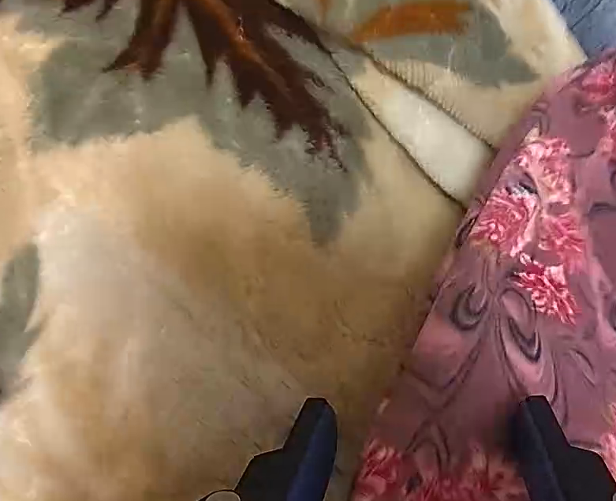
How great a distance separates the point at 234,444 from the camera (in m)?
0.091

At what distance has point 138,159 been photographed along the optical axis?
0.101 meters

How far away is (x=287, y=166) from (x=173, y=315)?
0.142ft

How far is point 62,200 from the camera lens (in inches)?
3.64

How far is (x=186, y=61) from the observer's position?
11.0 cm

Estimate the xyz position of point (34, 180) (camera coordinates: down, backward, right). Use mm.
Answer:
(-15, -91, -59)

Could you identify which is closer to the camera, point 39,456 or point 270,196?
point 39,456

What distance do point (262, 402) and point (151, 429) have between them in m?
0.024

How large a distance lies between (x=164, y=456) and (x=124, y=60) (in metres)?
0.087

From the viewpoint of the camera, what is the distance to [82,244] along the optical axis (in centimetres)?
9.2

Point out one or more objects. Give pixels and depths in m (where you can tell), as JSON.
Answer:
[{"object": "cream plush leaf-print blanket", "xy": [119, 219], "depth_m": 0.096}, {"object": "pink floral patterned garment", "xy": [584, 345]}]

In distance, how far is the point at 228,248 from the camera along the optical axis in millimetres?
103

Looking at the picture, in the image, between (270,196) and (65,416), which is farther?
(270,196)

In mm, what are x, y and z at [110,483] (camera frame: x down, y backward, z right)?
(42, -79, -39)

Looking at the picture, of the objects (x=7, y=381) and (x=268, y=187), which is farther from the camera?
(x=268, y=187)

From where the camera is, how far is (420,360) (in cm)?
9.6

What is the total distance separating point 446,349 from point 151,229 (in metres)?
0.067

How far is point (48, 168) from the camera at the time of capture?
93mm
